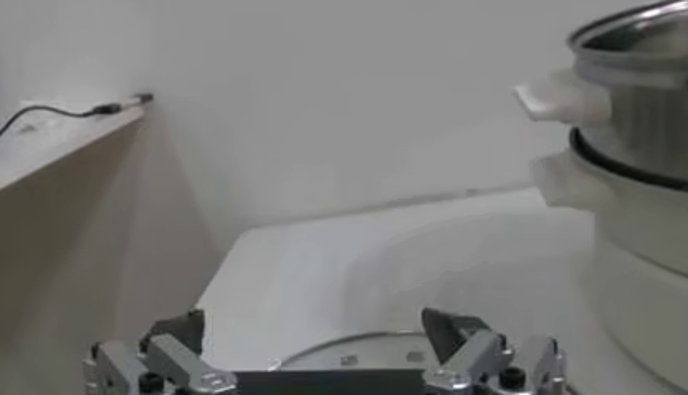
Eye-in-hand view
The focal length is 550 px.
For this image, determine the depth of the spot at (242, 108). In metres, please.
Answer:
I'd estimate 0.724 metres.
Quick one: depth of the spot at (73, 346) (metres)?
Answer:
It's roughly 0.882 metres from the lens.
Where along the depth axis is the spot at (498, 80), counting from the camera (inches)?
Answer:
26.9 inches or so.
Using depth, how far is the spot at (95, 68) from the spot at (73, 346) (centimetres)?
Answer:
Estimated: 47.6 centimetres.
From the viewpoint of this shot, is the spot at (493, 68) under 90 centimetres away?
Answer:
yes
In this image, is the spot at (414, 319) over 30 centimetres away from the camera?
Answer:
yes
